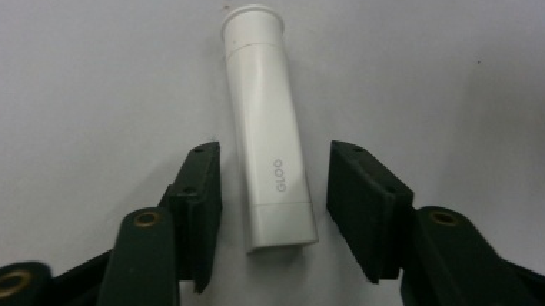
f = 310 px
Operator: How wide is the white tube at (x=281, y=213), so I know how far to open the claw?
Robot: 2.0 centimetres
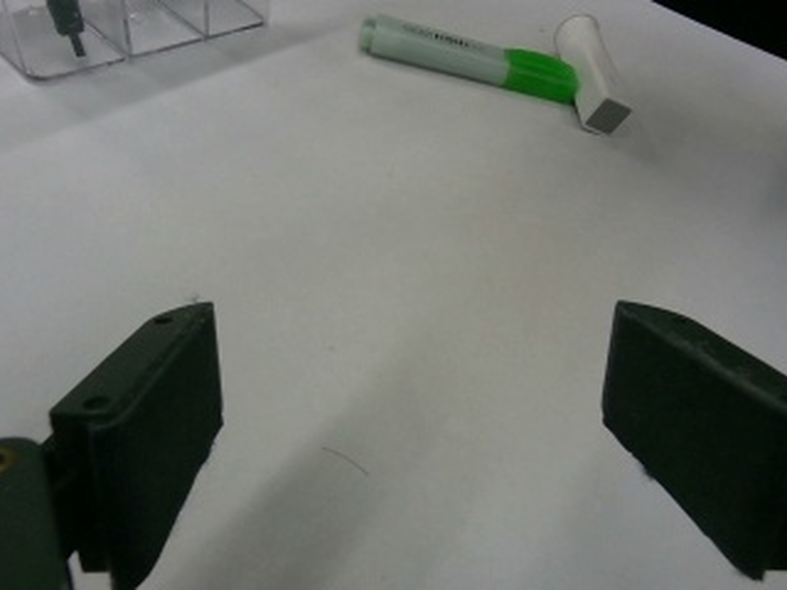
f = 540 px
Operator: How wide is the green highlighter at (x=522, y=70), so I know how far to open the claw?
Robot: 2.1 centimetres
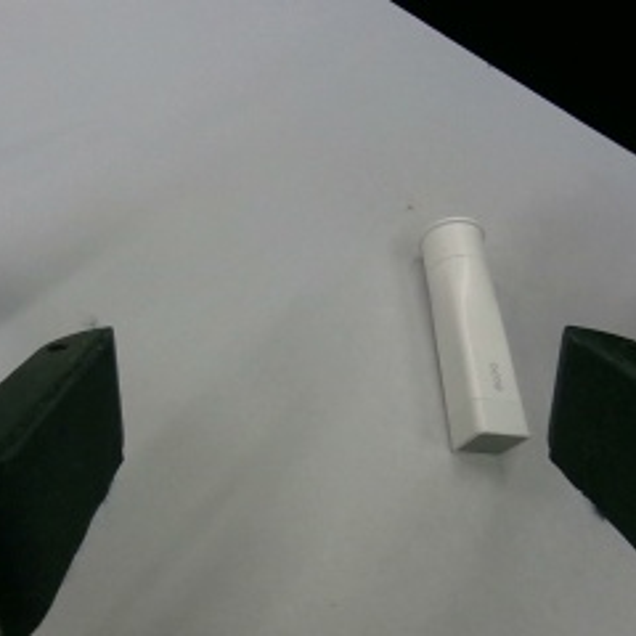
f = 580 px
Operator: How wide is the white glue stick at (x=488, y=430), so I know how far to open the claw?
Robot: 2.2 centimetres
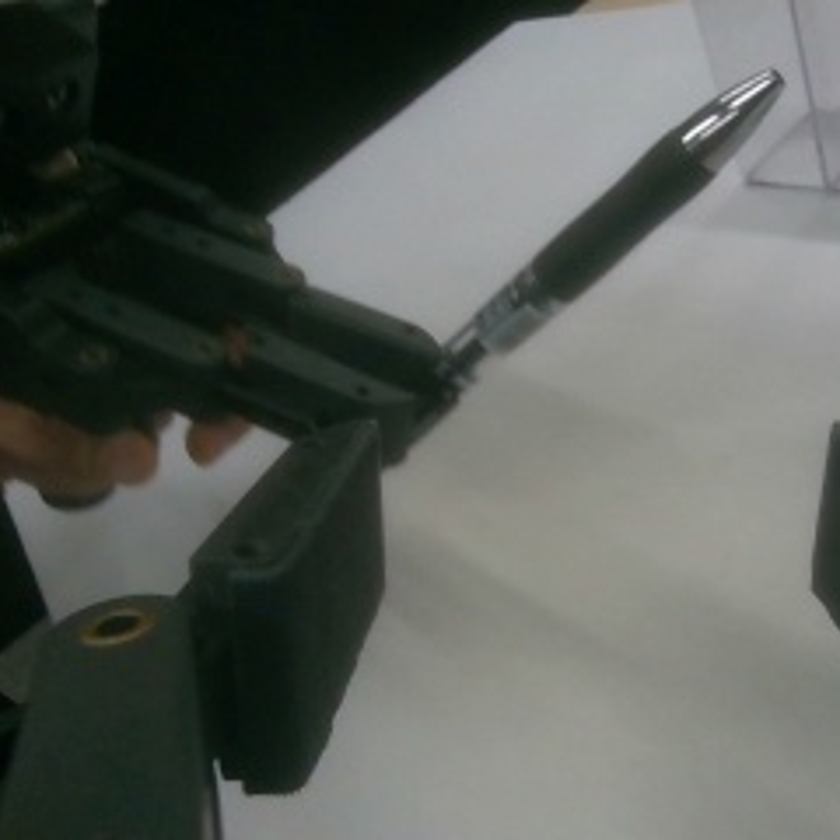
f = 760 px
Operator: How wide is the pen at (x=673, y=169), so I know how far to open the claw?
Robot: 1.1 centimetres
